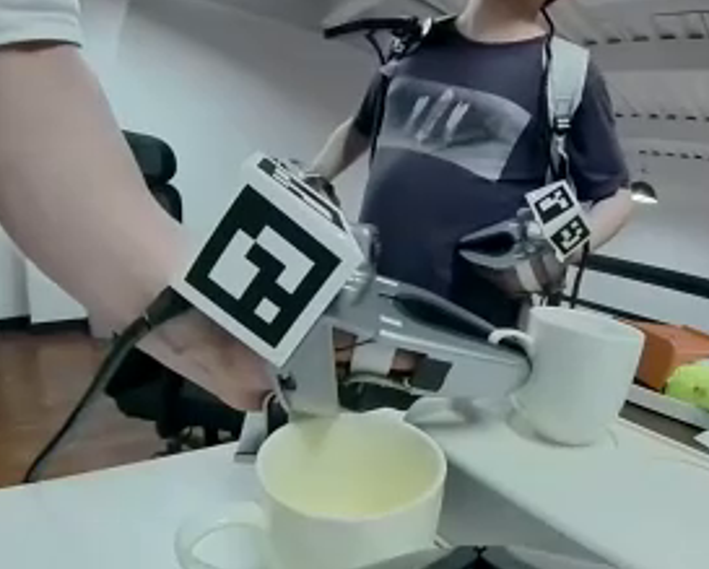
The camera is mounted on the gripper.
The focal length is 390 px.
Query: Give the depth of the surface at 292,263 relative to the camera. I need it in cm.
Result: 17.1 centimetres.
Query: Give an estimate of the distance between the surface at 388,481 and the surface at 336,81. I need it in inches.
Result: 164.0 inches.
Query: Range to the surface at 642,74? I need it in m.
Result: 2.718 metres.
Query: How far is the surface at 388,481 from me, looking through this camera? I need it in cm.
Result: 19.7 centimetres.
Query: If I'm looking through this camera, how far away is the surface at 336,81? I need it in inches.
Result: 150.0 inches.
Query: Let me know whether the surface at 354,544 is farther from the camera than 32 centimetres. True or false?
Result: False.
